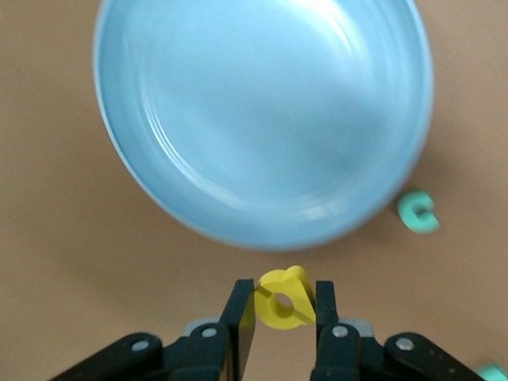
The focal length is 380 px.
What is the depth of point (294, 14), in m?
0.22
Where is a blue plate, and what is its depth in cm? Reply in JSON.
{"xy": [263, 69], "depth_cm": 23.3}
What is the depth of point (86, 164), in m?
0.28
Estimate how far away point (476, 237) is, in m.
0.25
